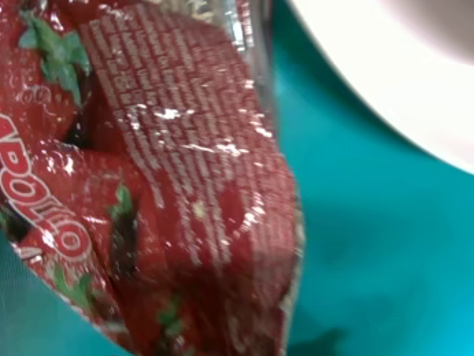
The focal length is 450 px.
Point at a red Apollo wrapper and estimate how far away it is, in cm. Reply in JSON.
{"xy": [92, 88], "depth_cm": 6.8}
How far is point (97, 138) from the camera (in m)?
0.071
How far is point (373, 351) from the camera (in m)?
0.139
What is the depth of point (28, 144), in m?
0.071
